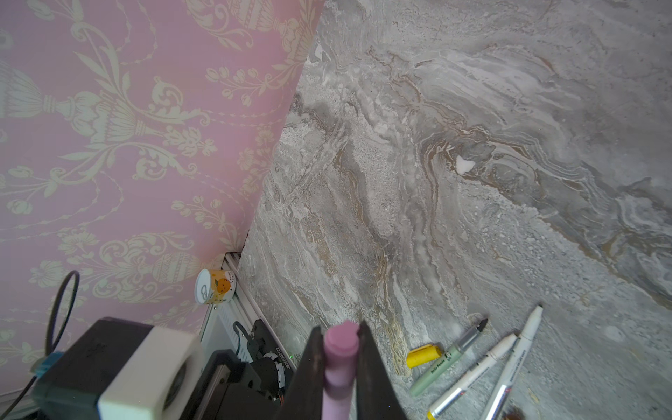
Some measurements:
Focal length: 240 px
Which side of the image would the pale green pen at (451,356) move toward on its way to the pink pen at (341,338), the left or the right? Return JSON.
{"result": "left"}
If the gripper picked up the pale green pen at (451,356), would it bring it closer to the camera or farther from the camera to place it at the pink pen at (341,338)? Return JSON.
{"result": "closer"}
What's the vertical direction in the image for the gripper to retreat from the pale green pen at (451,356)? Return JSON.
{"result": "up"}
